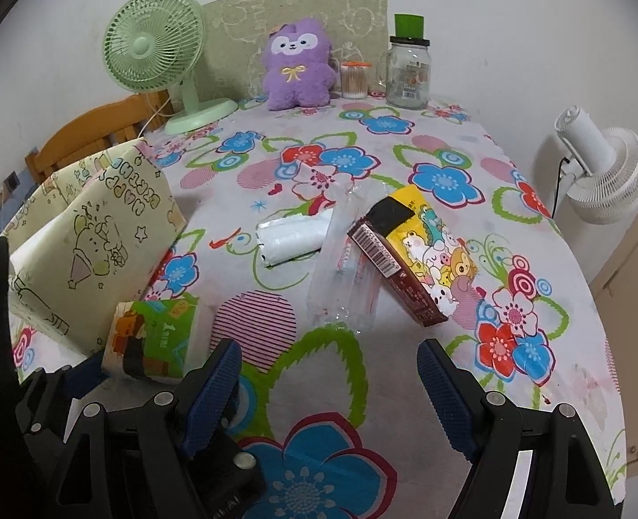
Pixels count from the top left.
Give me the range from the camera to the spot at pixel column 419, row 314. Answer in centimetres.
It's about 14.4 centimetres away.

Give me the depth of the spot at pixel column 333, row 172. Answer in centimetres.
27.7 centimetres or so.

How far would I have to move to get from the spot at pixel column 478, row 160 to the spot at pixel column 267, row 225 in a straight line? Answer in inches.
It comes to 10.7 inches.

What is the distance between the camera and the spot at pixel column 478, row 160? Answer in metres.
About 0.288 metres.

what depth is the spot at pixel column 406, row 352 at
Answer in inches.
Close to 5.6 inches.

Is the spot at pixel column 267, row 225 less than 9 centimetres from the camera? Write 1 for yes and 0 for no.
0

